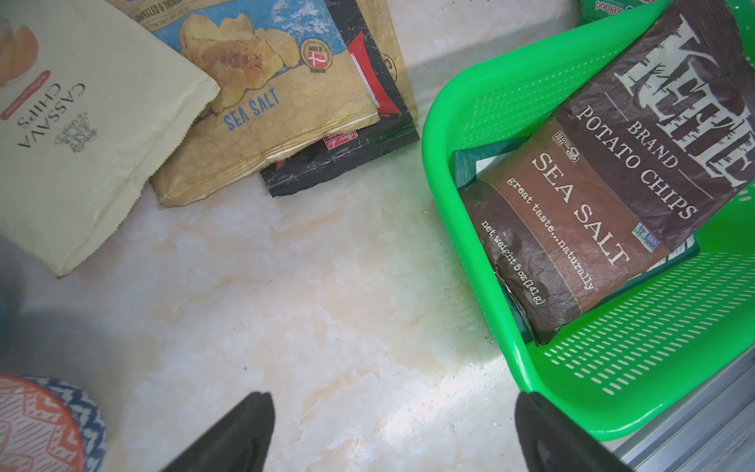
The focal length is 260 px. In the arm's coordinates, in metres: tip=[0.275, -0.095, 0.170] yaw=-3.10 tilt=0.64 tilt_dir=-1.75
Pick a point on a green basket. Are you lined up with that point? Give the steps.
Green basket: at (633, 356)
Spot straight below the gripper: (360, 334)
Error right in the image ~ 0.221 m
Error up in the image ~ -0.014 m
Image right, in the arm's axes = (cos(yaw), sin(yaw)) = (cos(-3.10), sin(-3.10)) = (-0.999, -0.042)
Image up, in the arm's axes = (-sin(yaw), cos(yaw)) = (0.042, -0.999)
Move = error right * image right + error up * image up = 0.221 * (-0.999, -0.042) + (-0.014) * (0.042, -0.999) = (-0.221, 0.005) m
Target = tip + move = (0.275, -0.095) + (-0.221, 0.005) = (0.054, -0.090) m
Distance to move = sqrt((-0.221)**2 + 0.005**2) = 0.221 m
Lined up (within 0.02 m)? 0.221 >= 0.02, so no
